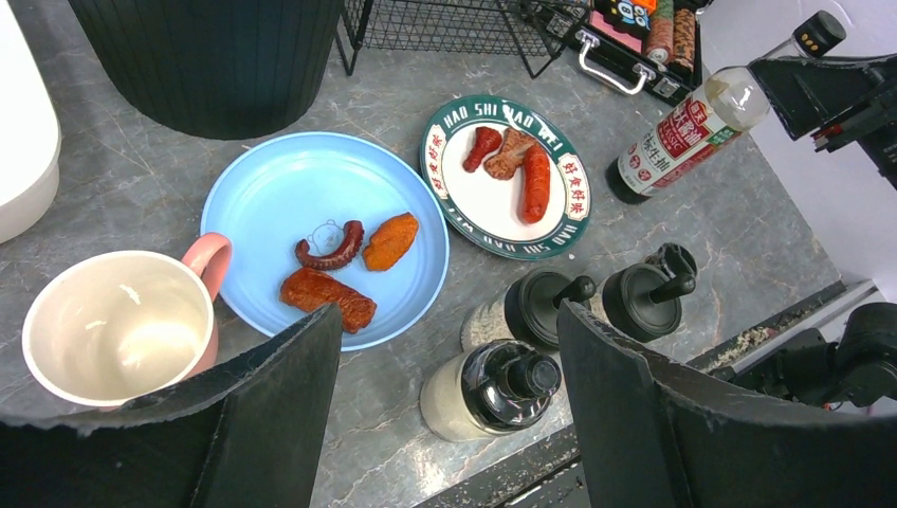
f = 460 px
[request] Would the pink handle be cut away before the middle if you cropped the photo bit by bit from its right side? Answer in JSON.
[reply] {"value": "no"}
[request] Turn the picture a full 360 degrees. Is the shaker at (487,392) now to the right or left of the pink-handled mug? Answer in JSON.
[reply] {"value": "right"}
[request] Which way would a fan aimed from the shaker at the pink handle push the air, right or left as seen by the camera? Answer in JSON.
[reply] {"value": "left"}
